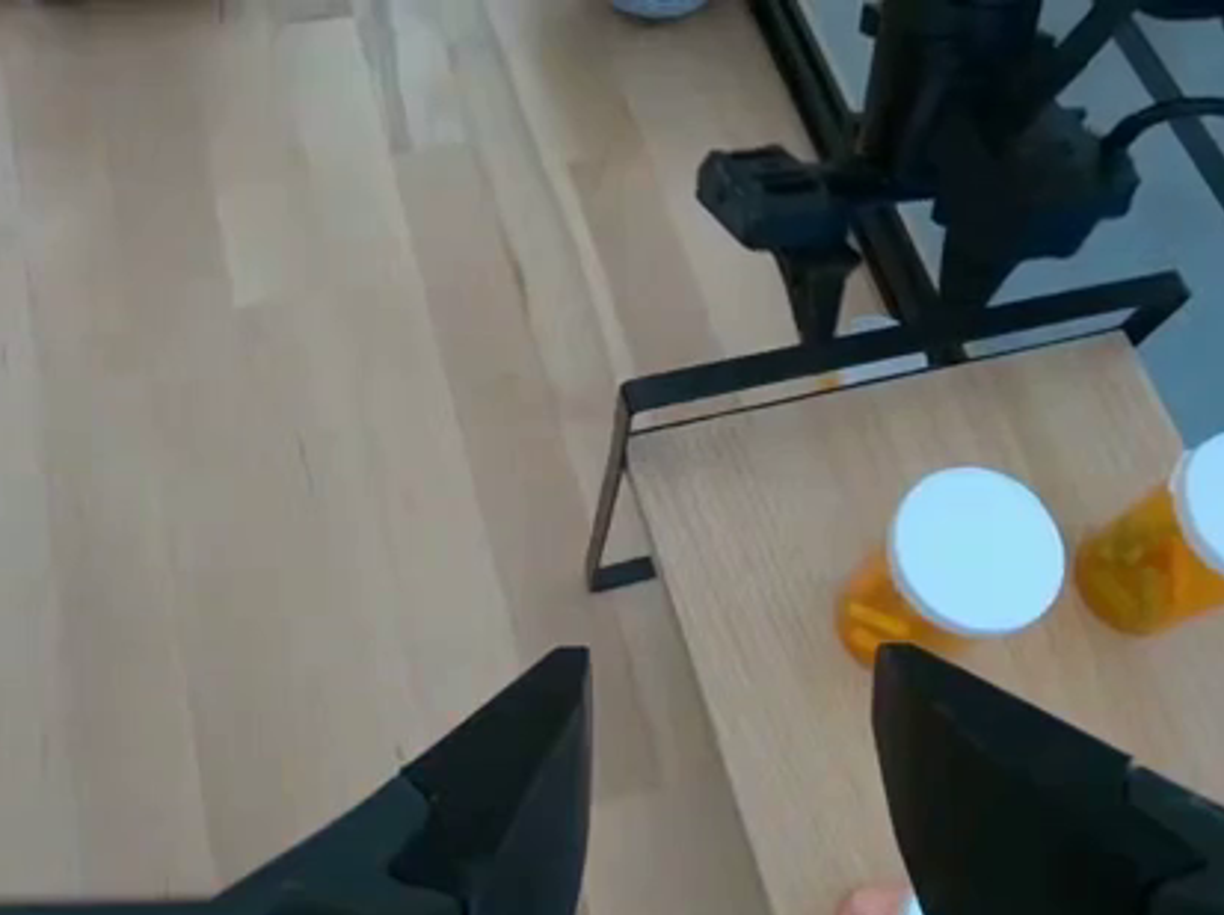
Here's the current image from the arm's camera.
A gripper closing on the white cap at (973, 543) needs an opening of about 0.045 meters.
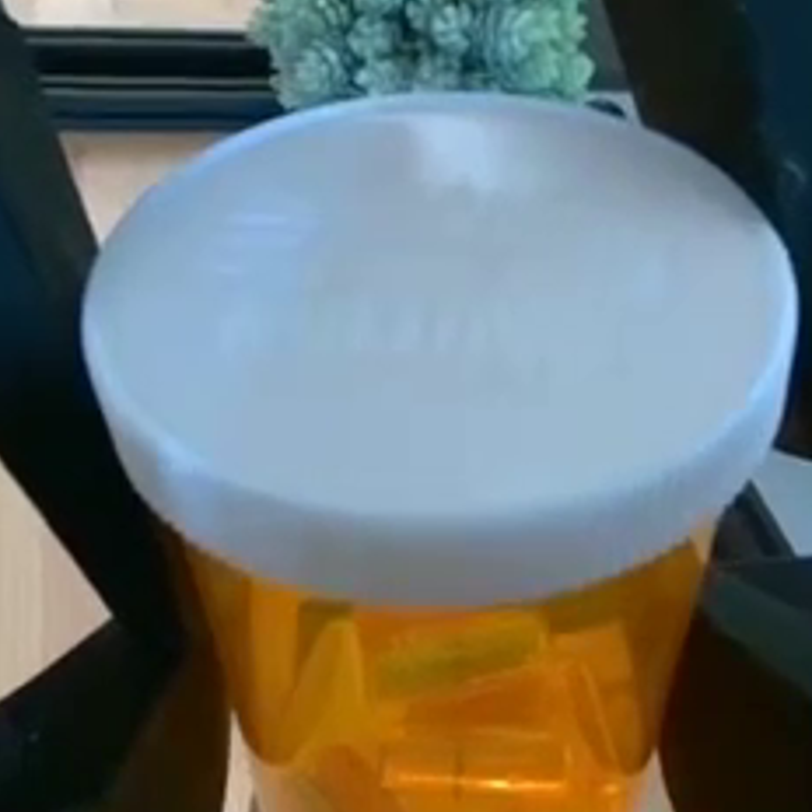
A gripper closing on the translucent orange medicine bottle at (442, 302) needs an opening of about 0.045 meters.
